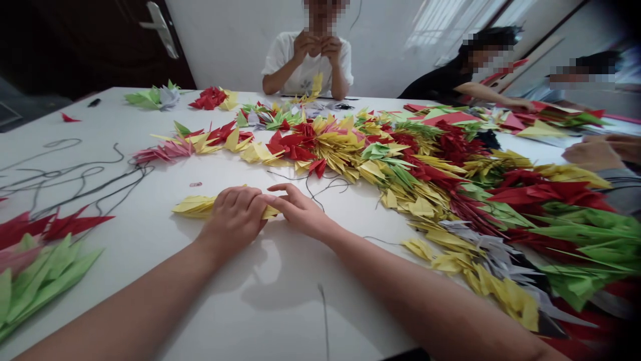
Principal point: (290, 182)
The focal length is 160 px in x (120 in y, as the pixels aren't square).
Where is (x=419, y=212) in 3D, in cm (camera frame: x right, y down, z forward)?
(23.4, 7.3, 28.6)

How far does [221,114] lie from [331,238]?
0.716m

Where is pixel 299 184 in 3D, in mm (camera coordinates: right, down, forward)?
(21, 9, 344)

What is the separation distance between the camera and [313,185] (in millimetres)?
343

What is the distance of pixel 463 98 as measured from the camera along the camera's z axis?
110.9 cm

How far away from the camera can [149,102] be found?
23.11 inches

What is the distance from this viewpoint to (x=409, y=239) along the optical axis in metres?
0.262

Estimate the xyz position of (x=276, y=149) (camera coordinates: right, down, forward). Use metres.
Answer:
(-0.035, -0.106, 0.393)

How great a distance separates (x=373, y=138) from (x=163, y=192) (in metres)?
0.515

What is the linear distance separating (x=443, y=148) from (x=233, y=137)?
0.558m

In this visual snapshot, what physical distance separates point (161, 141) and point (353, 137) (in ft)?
1.451

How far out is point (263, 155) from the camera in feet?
1.235

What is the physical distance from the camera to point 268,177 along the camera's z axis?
1.144 feet

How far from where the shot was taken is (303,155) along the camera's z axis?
0.369 metres

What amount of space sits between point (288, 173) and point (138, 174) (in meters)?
0.312

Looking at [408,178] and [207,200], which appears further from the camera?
[408,178]

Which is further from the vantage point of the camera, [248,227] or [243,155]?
[243,155]

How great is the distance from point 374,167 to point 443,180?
140mm

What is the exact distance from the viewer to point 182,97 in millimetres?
719

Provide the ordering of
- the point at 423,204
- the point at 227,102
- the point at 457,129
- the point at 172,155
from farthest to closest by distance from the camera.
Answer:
the point at 227,102
the point at 457,129
the point at 172,155
the point at 423,204

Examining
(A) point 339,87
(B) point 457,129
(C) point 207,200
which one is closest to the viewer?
(C) point 207,200

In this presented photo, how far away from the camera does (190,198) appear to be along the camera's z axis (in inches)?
10.77

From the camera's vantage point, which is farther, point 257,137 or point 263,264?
point 257,137
